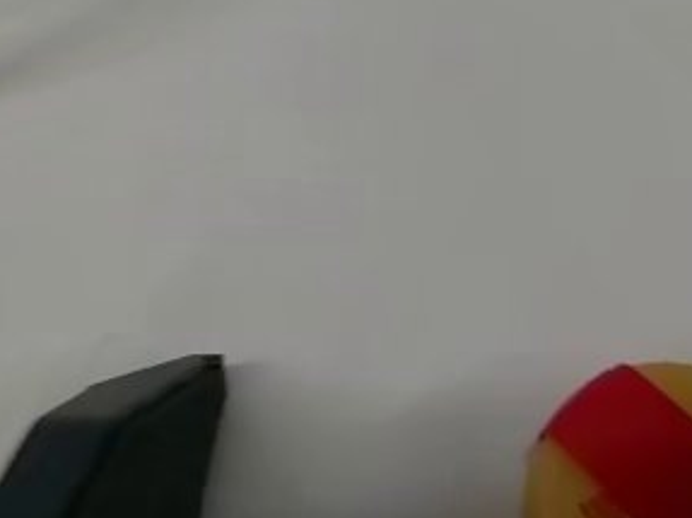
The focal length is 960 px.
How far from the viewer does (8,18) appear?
13.7 cm

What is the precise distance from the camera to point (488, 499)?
0.094 metres

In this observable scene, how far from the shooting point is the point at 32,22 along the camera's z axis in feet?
0.446

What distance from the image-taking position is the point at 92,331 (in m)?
0.109

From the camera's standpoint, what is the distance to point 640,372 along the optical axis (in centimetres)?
8.9

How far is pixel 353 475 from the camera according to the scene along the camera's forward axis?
0.096 m

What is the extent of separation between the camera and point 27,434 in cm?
7.4

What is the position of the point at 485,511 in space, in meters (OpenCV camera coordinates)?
(0.014, 0.025, 0.093)

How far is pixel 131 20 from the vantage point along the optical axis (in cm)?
13.5

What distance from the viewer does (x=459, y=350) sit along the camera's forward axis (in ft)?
0.337
